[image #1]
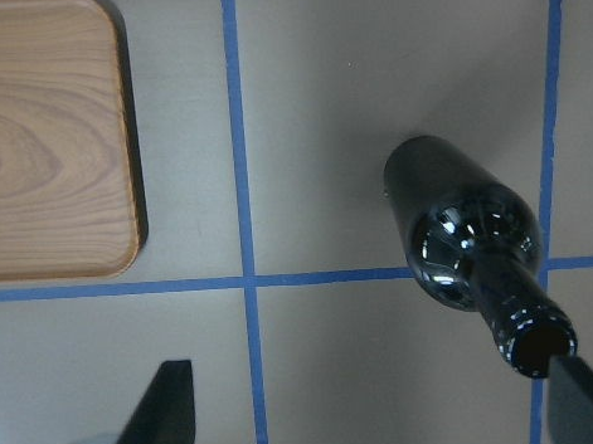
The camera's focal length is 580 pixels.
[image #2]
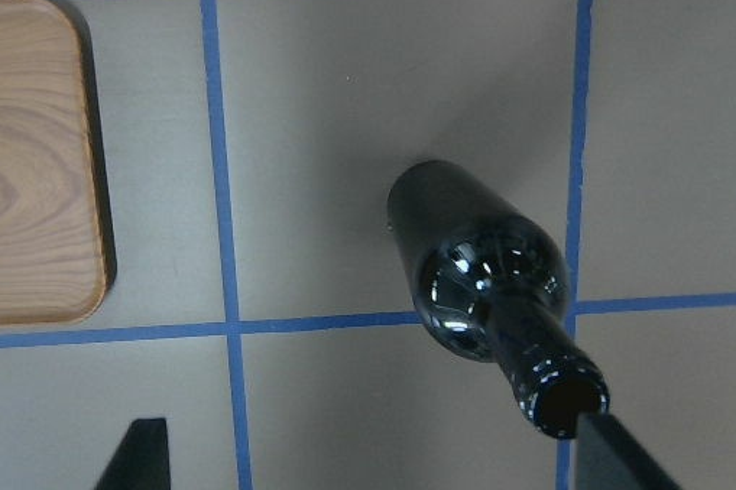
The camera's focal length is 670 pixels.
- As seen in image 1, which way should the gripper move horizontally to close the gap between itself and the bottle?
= right
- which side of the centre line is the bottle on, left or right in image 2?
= right
